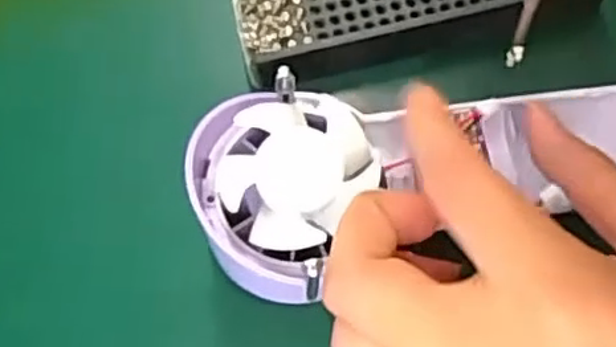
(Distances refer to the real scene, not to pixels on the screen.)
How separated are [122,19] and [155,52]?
1.16 inches

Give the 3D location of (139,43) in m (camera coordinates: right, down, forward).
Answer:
(-0.097, -0.076, 0.468)

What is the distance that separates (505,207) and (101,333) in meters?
0.340

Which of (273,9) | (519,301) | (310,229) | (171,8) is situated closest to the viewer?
(519,301)

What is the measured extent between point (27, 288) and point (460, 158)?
341 millimetres

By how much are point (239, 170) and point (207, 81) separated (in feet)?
0.865

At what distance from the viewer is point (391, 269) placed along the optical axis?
21.0 centimetres

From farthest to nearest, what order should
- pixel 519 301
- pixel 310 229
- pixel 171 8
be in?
pixel 171 8 → pixel 310 229 → pixel 519 301

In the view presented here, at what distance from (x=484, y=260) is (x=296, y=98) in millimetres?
92

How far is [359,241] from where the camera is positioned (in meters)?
0.214

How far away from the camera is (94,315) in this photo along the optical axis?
489 millimetres

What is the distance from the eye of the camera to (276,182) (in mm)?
240

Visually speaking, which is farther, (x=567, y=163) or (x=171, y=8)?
(x=171, y=8)

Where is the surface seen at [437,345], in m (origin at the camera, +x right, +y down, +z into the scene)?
(0.034, 0.044, 0.205)

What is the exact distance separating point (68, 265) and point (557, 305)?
0.356m

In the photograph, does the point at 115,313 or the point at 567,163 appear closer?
the point at 567,163

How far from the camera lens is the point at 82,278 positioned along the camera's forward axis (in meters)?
0.493

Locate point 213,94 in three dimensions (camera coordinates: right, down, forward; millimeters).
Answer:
(-58, -50, 504)

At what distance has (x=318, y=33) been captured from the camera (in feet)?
0.960

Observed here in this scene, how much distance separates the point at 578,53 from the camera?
0.338 meters

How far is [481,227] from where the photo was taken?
206 mm

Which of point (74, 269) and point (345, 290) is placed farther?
point (74, 269)

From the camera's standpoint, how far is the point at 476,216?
0.208m
